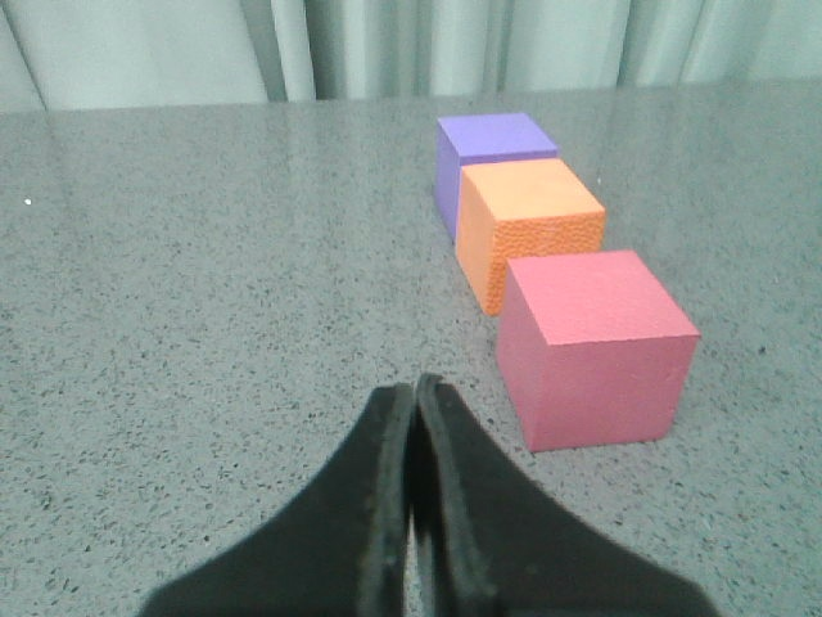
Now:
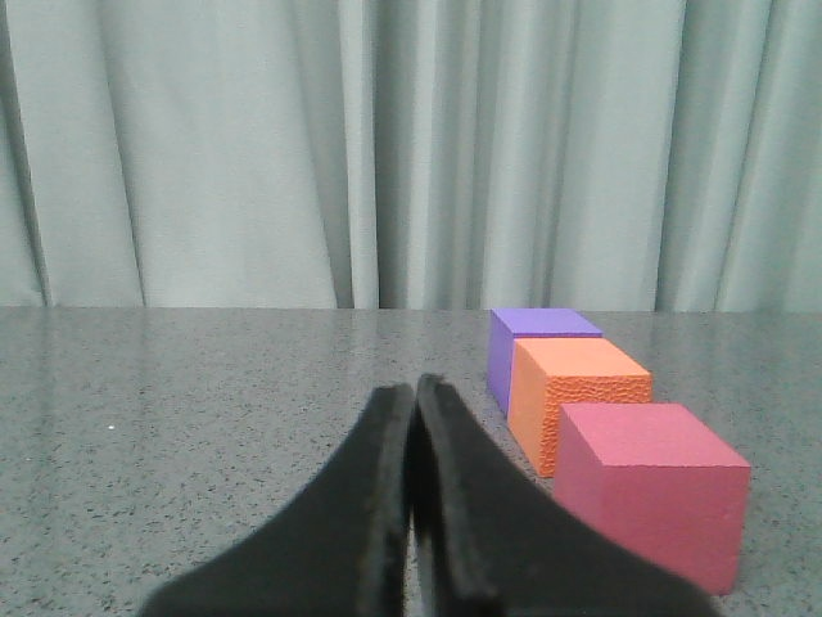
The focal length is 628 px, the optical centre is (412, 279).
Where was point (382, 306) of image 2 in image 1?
[319, 95]
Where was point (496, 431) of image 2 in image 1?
[442, 262]
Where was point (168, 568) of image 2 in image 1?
[108, 455]
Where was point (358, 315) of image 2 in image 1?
[293, 111]
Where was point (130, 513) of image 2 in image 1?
[60, 391]
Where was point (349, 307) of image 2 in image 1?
[282, 100]
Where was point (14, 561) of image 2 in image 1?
out of view
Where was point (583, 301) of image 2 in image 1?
[542, 75]
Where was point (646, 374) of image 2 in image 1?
[600, 209]
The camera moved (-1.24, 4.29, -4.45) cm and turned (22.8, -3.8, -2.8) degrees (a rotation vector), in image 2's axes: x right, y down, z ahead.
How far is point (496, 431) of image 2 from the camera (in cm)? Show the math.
In image 1: (442, 262)
Lens distortion: small
With the camera's turn undone = (442, 262) rotated by (-22.8, 3.8, 2.8) degrees = (483, 527)
Disparity in y = 527 − 431 = 96 px
Pixels from centre = 527 − 279 = 248 px
Depth = (focal length × move down − pixels from centre × move ahead) / disparity = (628 × 4.29 − 248 × (-4.45)) / 96 = (2694.12 − (-1103.6)) / 96 = 3797.72 / 96 = 39.6 cm
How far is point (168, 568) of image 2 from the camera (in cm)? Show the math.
In image 1: (108, 455)
Lens distortion: small
With the camera's turn undone = (108, 455) rotated by (-22.8, 3.8, 2.8) degrees = (83, 746)
Disparity in y = 746 − 568 = 178 px
Pixels from centre = 746 − 279 = 467 px
Depth = (focal length × move down − pixels from centre × move ahead) / disparity = (628 × 4.29 − 467 × (-4.45)) / 178 = (2694.12 − (-2078.15)) / 178 = 4772.27 / 178 = 26.8 cm
